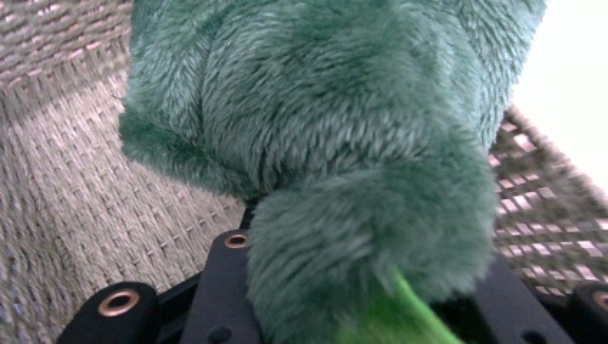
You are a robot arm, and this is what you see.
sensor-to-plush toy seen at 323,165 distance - 68 mm
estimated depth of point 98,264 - 226 mm
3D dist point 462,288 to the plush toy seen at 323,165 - 38 mm
